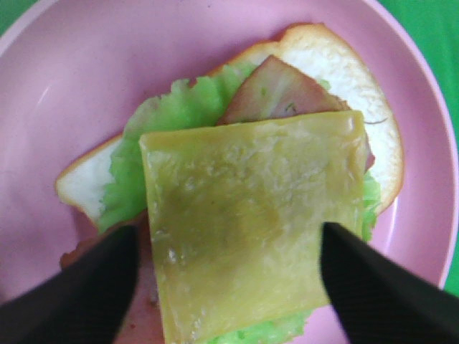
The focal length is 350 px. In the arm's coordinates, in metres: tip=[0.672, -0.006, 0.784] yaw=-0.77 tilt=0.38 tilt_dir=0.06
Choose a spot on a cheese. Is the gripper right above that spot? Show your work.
Cheese: pixel (251, 223)
Spot straight below the gripper: (221, 241)
Gap right in the picture ~ 0.012 m
Gap up in the picture ~ 0.006 m
Picture right, in the arm's axes = (cos(yaw), sin(yaw)) = (cos(-0.77), sin(-0.77)) = (0.718, -0.696)
Picture up, in the arm's axes = (-sin(yaw), cos(yaw)) = (0.696, 0.718)
Move = gap right * picture right + gap up * picture up = 0.012 * (0.718, -0.696) + 0.006 * (0.696, 0.718) = (0.013, -0.004) m
Target = tip + move = (0.672, -0.006) + (0.013, -0.004) = (0.685, -0.010) m
Distance to move = sqrt(0.013**2 + (-0.004)**2) = 0.014 m
Lined up (within 0.02 m)? 0.014 < 0.02, so yes
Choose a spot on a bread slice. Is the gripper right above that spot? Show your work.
Bread slice: pixel (323, 58)
Spot straight below the gripper: (221, 241)
Gap right in the picture ~ 0.047 m
Gap up in the picture ~ 0.072 m
Picture right, in the arm's axes = (cos(yaw), sin(yaw)) = (cos(-0.77), sin(-0.77)) = (0.718, -0.696)
Picture up, in the arm's axes = (-sin(yaw), cos(yaw)) = (0.696, 0.718)
Move = gap right * picture right + gap up * picture up = 0.047 * (0.718, -0.696) + 0.072 * (0.696, 0.718) = (0.084, 0.019) m
Target = tip + move = (0.672, -0.006) + (0.084, 0.019) = (0.756, 0.013) m
Distance to move = sqrt(0.084**2 + 0.019**2) = 0.086 m
Lined up (within 0.02 m)? 0.086 >= 0.02, so no
